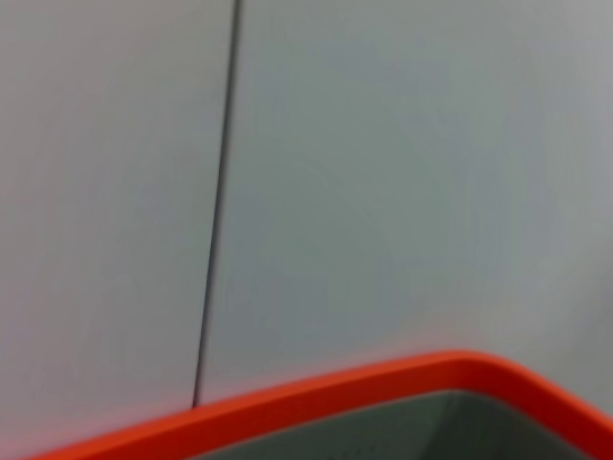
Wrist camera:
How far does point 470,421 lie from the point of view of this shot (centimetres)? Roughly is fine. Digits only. 43
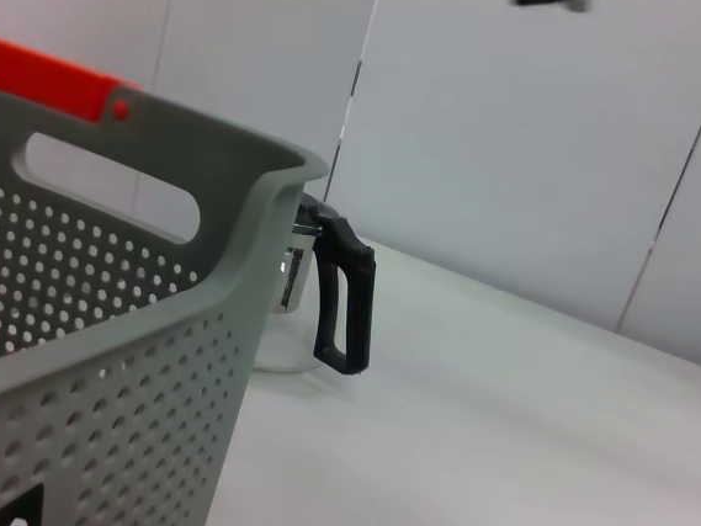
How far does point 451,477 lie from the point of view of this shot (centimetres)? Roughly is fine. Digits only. 48
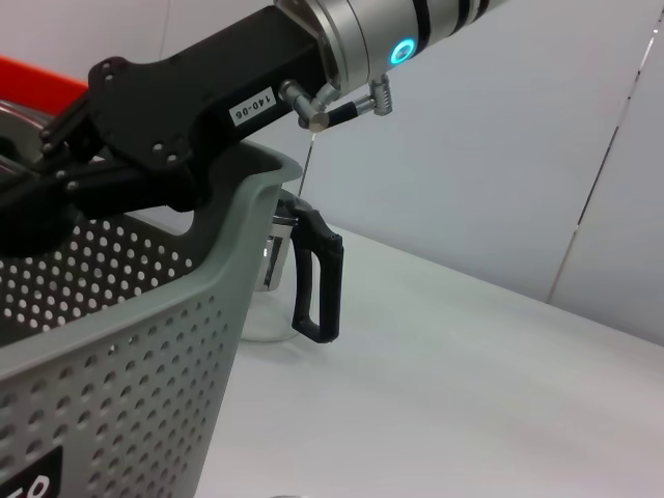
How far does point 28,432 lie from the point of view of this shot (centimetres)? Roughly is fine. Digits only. 18
